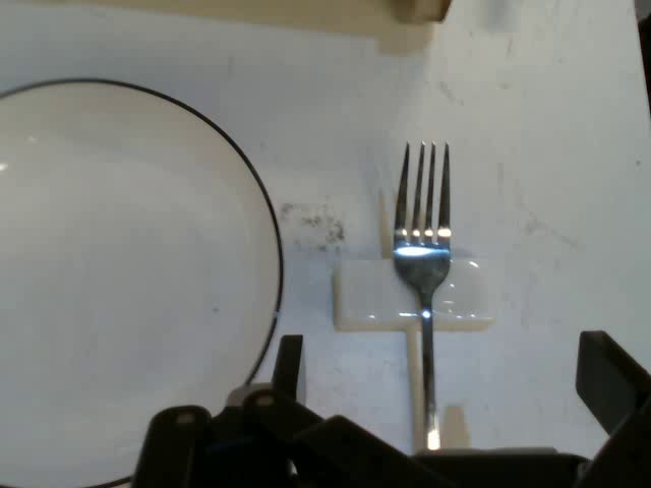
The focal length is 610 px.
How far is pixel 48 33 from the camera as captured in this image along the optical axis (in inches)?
13.12

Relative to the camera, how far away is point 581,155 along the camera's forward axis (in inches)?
12.84

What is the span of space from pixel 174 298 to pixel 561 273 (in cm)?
18.8

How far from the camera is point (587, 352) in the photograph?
6.24 inches

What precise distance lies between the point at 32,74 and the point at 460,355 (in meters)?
0.261

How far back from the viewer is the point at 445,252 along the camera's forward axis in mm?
287

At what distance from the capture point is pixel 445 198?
30.1cm

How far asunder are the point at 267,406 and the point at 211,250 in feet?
0.590

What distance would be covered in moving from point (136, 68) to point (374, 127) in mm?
130

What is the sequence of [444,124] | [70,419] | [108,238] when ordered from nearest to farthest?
1. [70,419]
2. [108,238]
3. [444,124]

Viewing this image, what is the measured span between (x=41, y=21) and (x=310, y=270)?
0.201m

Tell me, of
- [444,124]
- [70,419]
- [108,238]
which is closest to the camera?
[70,419]

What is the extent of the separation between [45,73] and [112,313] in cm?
13.7

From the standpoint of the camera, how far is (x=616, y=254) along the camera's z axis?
31.0cm

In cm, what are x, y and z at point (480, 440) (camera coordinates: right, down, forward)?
(6.9, 8.9, 27.9)

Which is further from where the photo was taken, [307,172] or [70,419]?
[307,172]

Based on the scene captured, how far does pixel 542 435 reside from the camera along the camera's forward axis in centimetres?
28.1

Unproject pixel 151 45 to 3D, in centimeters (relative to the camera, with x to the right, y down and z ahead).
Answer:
(-9.4, -10.7, 33.4)

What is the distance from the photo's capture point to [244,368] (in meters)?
0.268

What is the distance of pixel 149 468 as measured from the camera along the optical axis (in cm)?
10.5

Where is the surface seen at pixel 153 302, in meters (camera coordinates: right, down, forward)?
(-0.081, 0.028, 0.289)

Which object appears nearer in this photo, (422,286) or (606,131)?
(422,286)

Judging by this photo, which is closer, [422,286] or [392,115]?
[422,286]
